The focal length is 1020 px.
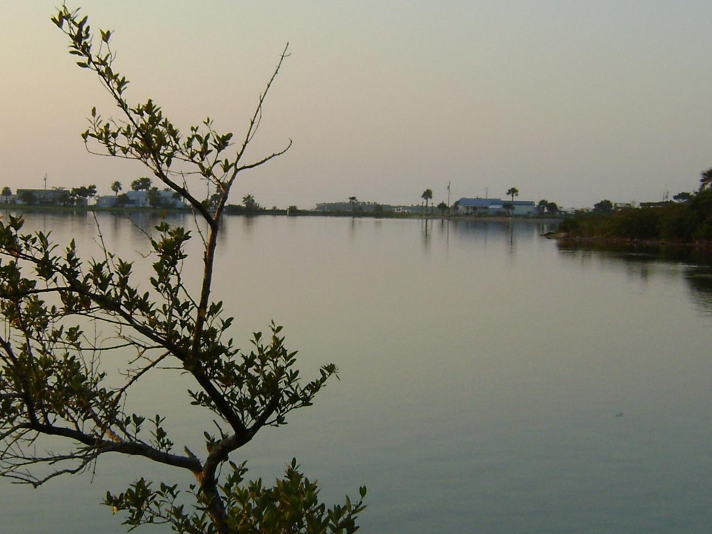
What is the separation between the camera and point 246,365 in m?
5.85

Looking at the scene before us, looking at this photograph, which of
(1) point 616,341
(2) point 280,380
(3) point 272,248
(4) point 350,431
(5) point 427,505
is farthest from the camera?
(3) point 272,248

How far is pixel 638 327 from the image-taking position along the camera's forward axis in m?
35.3

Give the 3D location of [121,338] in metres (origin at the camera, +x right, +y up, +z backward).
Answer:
(-1.39, -0.43, -6.01)

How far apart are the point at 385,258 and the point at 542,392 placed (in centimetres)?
5046

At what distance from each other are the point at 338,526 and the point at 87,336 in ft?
7.69

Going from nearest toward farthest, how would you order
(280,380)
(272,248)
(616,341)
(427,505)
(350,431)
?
(280,380) → (427,505) → (350,431) → (616,341) → (272,248)

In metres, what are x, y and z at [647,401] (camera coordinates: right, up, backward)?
(6.30, -2.92, -22.23)

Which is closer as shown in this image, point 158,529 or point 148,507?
point 148,507

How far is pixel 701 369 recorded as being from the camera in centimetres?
2642

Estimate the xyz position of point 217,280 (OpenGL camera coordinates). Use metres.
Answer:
(-5.94, -0.61, -43.46)

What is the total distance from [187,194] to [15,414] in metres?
1.64

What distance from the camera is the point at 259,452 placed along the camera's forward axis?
52.1 feet

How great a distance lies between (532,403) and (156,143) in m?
16.9

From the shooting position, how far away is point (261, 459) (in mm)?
15307

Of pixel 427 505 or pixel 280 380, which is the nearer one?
pixel 280 380

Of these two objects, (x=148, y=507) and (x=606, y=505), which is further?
(x=606, y=505)

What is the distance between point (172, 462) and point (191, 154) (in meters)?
1.88

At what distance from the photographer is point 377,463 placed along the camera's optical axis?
16.0 meters

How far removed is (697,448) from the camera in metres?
17.9

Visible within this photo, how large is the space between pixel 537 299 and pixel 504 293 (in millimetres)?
2922

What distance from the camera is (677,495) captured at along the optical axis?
49.2 ft

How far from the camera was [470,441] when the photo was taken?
58.2 ft
